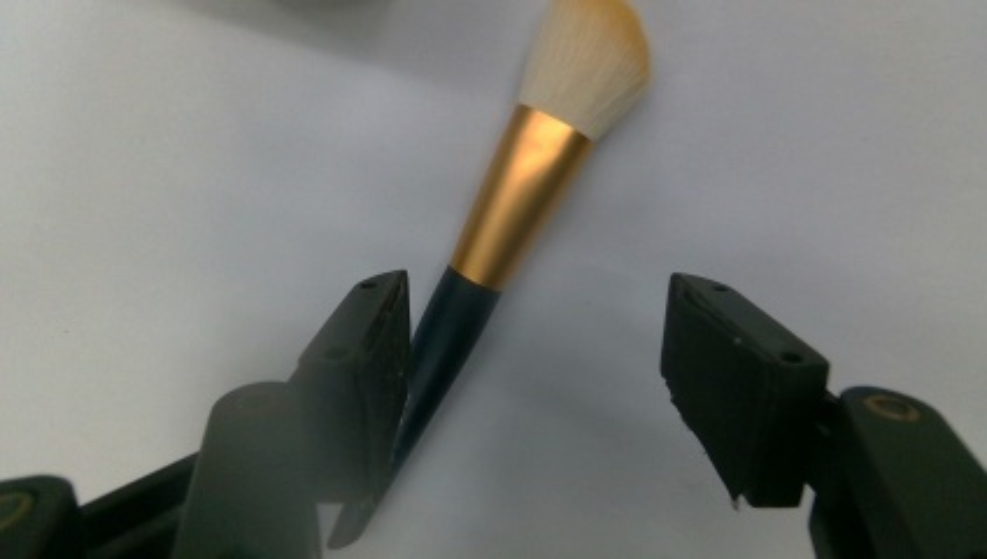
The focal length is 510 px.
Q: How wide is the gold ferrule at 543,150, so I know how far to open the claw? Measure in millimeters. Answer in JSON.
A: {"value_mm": 19}
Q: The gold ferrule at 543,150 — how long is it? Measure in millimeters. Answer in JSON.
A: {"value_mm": 47}
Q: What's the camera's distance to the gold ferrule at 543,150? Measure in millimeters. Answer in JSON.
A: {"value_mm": 129}
